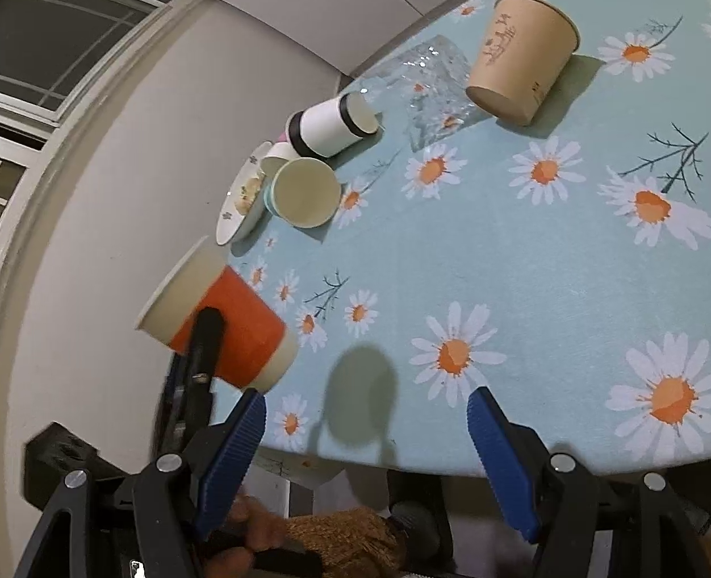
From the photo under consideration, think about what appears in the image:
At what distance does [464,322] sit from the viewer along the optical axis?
0.682ft

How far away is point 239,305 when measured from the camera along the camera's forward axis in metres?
0.194

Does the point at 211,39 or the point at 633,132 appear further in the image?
the point at 211,39

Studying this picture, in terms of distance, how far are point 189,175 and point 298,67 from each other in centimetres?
83.2

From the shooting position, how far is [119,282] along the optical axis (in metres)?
0.688

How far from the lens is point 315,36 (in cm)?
128.8

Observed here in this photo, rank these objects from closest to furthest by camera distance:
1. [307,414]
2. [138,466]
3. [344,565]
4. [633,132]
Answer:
[633,132], [307,414], [344,565], [138,466]

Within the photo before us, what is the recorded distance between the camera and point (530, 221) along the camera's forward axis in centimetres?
19.2

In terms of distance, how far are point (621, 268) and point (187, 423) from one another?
223 millimetres

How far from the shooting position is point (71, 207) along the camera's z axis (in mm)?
626

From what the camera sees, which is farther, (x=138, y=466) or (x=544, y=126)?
(x=138, y=466)

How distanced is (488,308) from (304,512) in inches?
35.13

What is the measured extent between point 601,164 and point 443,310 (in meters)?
0.141

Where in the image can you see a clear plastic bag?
(434, 89)

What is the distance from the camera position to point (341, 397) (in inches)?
10.72

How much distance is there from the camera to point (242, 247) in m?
0.585

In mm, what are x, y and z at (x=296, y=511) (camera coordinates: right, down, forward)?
(-168, 608, 808)

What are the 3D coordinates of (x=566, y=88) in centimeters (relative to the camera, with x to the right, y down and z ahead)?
(15.2, -14.9, 18.9)
